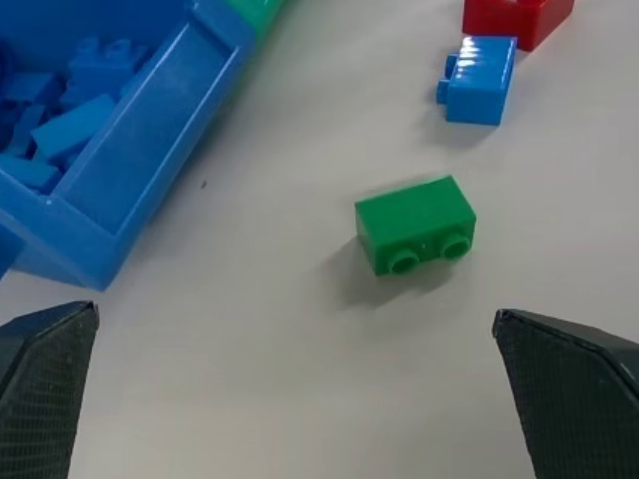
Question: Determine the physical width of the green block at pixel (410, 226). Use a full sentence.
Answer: The true width of the green block at pixel (410, 226) is 2.3 centimeters.

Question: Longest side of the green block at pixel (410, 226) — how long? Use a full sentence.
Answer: Judging from the image, the green block at pixel (410, 226) is about 3.4 centimeters long.

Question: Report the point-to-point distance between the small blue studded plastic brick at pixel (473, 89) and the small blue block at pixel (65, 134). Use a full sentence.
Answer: Between the small blue studded plastic brick at pixel (473, 89) and the small blue block at pixel (65, 134), the distance is 15.1 centimeters.

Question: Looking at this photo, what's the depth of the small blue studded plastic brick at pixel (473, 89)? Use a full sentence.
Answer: The z-distance from the camera to the small blue studded plastic brick at pixel (473, 89) is 21.3 centimeters.

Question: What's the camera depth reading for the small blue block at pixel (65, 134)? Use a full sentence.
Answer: The photo places the small blue block at pixel (65, 134) at a depth of 22.3 centimeters.

